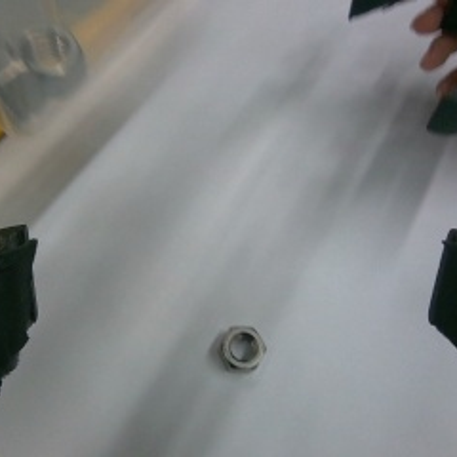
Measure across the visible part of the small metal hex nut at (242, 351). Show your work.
Real size ≈ 2.1 cm
Edges: (242, 326), (242, 370)
Size in pixels = 370 - 326 = 44 px
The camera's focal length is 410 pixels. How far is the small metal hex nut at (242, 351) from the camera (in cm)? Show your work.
Depth = focal length * real size / size in pixels = 410 * 2.1 / 44 = 19.6 cm
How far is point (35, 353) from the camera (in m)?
0.209
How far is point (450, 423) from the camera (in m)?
0.211
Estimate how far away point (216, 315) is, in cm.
22.6
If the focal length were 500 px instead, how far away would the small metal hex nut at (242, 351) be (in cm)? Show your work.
Depth = focal length * real size / size in pixels = 500 * 2.1 / 44 = 23.9 cm
